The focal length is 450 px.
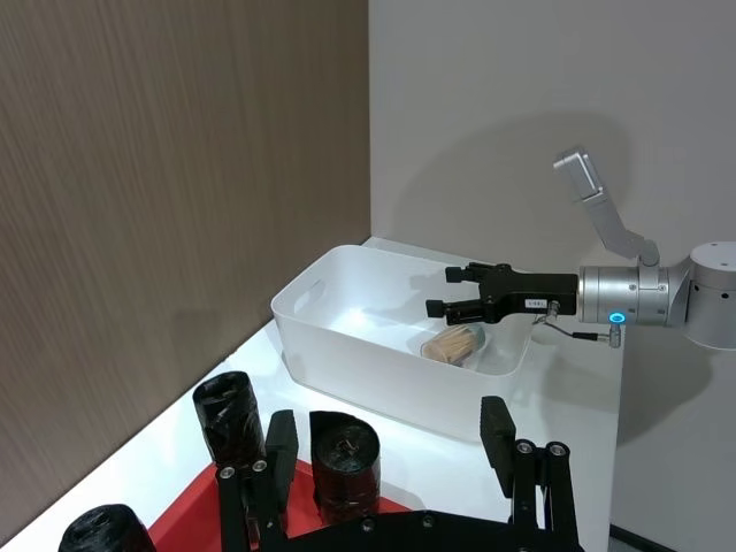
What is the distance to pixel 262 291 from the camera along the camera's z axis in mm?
682

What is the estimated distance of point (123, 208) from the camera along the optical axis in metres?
0.451

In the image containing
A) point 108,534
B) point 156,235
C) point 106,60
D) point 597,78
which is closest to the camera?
point 108,534

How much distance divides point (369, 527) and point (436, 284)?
1.685 ft

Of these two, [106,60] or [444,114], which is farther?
[444,114]

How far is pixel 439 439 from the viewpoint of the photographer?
51.3 cm

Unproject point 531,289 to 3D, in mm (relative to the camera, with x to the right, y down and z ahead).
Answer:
(164, 20, 457)

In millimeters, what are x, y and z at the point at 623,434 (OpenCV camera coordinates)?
(502, 325, 887)

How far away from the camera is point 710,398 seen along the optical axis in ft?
2.529

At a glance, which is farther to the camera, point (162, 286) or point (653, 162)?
point (653, 162)

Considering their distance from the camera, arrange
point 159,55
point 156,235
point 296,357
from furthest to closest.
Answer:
point 296,357 → point 156,235 → point 159,55

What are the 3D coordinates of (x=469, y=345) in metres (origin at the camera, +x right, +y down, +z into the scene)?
(0.126, 0.096, 0.575)

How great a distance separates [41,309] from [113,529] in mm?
226

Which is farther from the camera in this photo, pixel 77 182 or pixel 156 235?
pixel 156 235

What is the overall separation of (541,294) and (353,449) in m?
0.246

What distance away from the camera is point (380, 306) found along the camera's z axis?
27.59 inches

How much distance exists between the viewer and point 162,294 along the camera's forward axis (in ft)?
1.702

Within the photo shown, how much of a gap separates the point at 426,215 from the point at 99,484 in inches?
25.79

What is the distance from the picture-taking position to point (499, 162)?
762 millimetres

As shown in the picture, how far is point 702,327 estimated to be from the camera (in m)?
0.392

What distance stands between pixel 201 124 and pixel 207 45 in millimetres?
85

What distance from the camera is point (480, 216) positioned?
824 millimetres

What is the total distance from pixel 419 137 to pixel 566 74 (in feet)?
0.844
